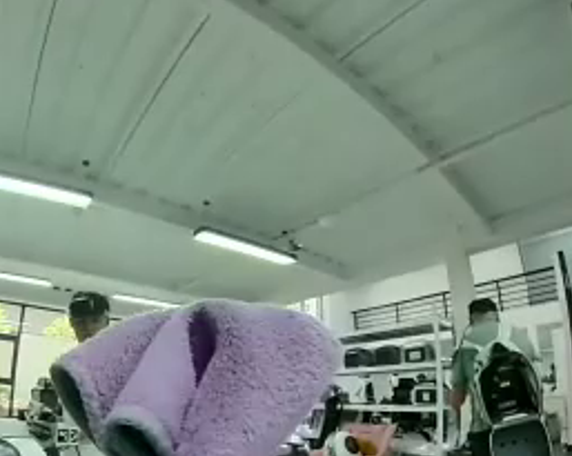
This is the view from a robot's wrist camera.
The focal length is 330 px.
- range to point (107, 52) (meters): 1.90
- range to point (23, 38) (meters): 1.62
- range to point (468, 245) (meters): 4.28
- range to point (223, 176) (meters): 3.21
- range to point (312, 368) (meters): 0.11
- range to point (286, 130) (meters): 2.77
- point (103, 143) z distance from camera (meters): 2.58
